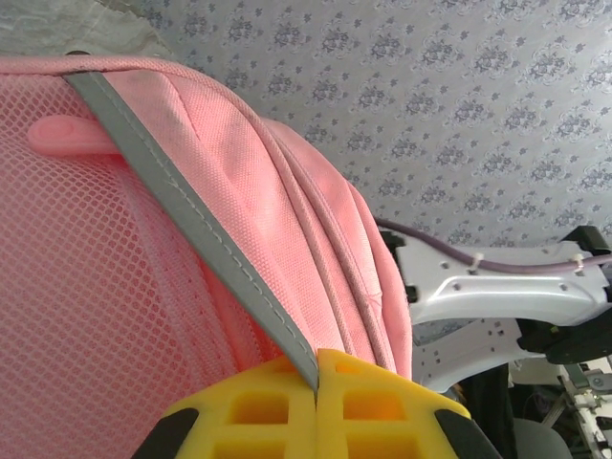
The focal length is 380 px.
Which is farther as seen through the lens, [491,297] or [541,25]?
[541,25]

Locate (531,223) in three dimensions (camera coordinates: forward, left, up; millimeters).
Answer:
(745, -441, 14)

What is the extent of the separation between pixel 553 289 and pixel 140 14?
703mm

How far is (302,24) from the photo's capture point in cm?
64.5

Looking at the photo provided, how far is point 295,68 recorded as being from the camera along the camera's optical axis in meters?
0.686

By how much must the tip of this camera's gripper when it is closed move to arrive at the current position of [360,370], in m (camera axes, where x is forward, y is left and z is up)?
(-0.015, -0.009, 0.006)

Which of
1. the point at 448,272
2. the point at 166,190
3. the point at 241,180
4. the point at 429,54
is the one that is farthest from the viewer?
the point at 429,54

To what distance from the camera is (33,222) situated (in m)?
0.094

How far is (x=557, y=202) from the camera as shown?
711 millimetres

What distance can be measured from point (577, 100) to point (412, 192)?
31.1 cm

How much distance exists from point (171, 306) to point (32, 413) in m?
0.040

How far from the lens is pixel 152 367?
97 millimetres

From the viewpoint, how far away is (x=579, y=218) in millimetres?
719

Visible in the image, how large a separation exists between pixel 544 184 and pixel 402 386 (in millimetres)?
766

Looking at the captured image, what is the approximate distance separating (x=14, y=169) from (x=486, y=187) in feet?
2.497

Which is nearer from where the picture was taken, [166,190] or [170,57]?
[166,190]

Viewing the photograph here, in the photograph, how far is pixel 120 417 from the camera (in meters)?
0.094

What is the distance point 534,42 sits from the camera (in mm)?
587

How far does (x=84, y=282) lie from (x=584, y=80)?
75.5 cm

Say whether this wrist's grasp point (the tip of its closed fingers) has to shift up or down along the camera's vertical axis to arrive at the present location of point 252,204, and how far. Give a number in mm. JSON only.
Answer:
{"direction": "up", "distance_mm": 42}

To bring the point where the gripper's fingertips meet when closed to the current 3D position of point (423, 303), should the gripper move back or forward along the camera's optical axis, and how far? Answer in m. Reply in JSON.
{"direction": "forward", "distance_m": 0.179}

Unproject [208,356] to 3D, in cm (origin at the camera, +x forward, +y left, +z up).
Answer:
(9.8, 2.7, -3.3)

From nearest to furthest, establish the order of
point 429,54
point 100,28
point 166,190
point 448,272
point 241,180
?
point 166,190 < point 241,180 < point 448,272 < point 100,28 < point 429,54

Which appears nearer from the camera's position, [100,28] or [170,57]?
[100,28]

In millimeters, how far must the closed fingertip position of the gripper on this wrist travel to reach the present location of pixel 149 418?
45

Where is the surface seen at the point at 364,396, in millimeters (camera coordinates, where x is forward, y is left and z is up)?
(71, -10, -32)

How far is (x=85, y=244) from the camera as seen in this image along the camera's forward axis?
9.6cm
